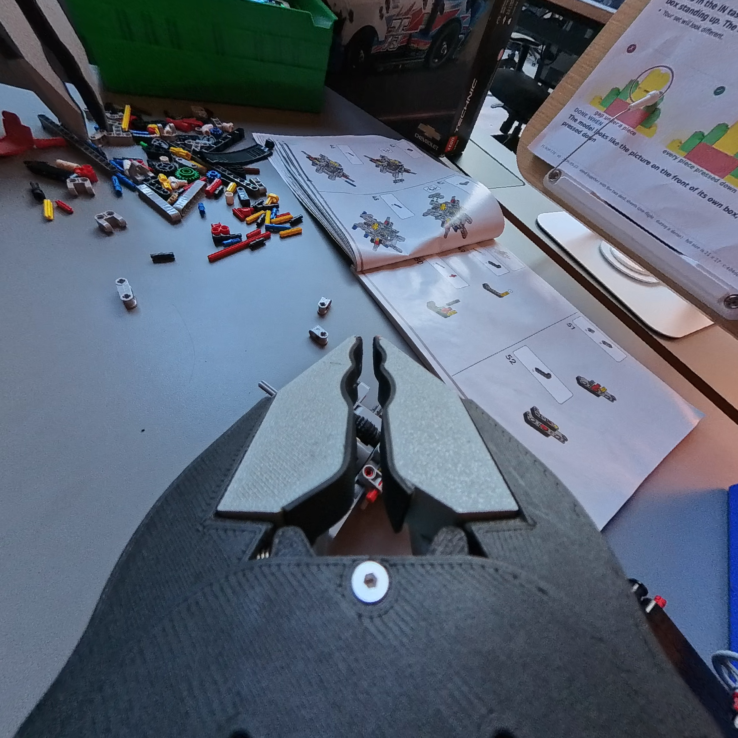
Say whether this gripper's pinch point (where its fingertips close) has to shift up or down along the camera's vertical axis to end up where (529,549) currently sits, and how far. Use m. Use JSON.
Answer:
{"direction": "down", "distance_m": 0.048}

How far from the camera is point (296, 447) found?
79 mm

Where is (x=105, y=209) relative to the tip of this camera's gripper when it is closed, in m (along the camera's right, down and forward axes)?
(-0.228, -0.124, 0.116)

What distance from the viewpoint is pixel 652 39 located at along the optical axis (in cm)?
28.0

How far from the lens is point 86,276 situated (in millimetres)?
226

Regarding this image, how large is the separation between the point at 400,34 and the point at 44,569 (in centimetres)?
64.2

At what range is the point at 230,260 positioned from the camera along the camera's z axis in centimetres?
26.5

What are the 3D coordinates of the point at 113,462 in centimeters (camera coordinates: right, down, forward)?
(-13.6, 5.0, 16.5)

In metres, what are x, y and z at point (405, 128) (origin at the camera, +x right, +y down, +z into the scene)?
(0.056, -0.373, 0.481)

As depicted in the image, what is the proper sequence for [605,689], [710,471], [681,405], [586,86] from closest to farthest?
1. [605,689]
2. [710,471]
3. [681,405]
4. [586,86]

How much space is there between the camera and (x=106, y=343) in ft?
0.66

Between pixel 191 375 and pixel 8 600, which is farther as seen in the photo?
pixel 191 375

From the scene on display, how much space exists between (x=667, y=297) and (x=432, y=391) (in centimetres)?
44.7

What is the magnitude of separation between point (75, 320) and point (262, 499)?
9.05 inches

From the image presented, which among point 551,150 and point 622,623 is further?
point 551,150

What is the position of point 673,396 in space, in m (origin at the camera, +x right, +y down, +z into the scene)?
(0.267, 0.024, 0.272)

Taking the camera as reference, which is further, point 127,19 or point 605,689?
point 127,19

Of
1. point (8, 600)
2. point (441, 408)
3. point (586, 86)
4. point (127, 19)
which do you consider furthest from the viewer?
point (127, 19)

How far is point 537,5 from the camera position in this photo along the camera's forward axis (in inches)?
58.79

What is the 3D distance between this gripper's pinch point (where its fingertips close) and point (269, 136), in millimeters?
391

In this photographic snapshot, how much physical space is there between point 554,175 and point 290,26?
364 millimetres

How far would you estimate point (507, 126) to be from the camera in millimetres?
1995

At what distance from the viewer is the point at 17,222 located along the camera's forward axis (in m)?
0.24

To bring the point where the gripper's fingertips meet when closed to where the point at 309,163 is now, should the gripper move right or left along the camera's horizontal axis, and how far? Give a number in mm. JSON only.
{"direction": "left", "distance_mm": 70}

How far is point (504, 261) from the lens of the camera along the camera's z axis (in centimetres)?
34.0

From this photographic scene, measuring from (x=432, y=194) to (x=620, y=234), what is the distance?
0.631ft

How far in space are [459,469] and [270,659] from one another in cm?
4.9
